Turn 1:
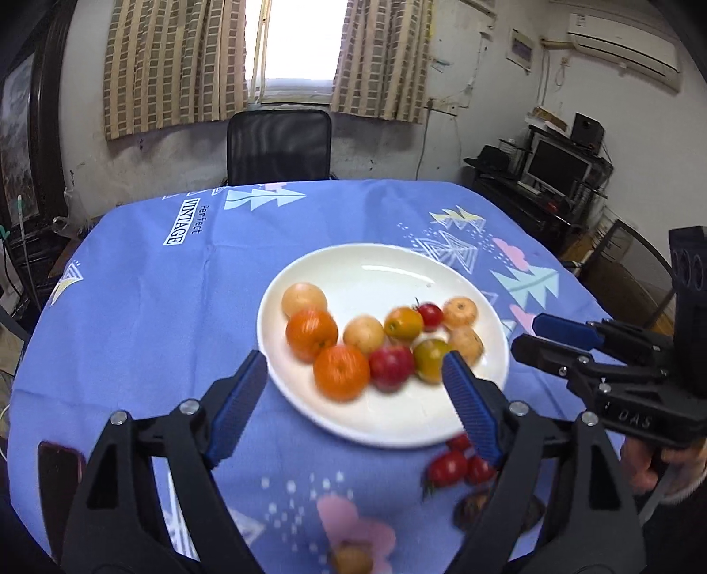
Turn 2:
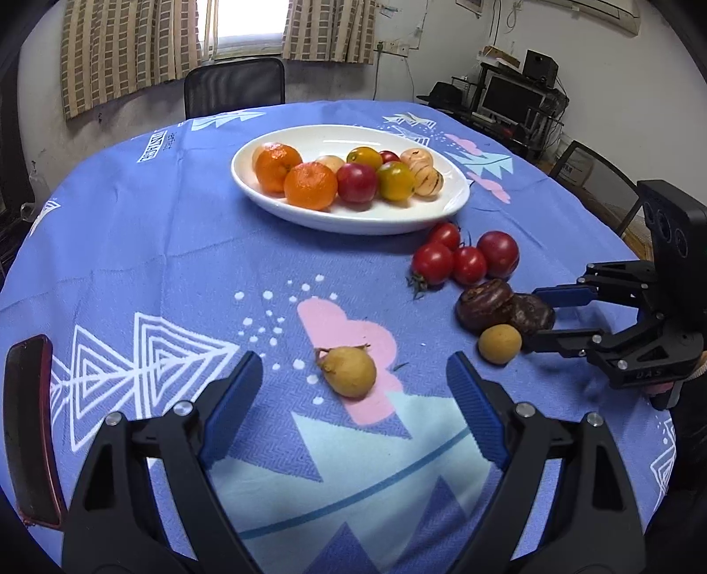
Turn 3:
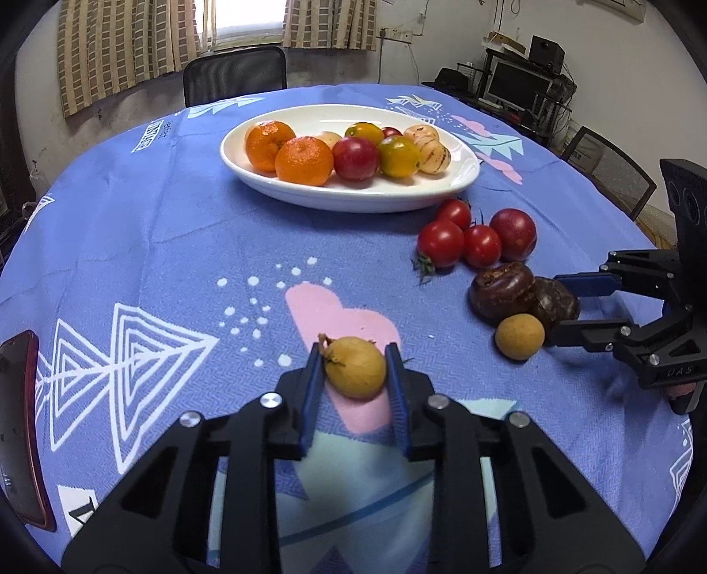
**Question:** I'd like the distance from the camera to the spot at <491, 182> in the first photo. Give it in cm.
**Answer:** 133.3 centimeters

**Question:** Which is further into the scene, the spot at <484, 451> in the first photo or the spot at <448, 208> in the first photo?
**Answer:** the spot at <448, 208> in the first photo

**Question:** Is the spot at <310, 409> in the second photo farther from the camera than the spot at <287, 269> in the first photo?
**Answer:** no

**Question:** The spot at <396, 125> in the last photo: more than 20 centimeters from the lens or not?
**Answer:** yes

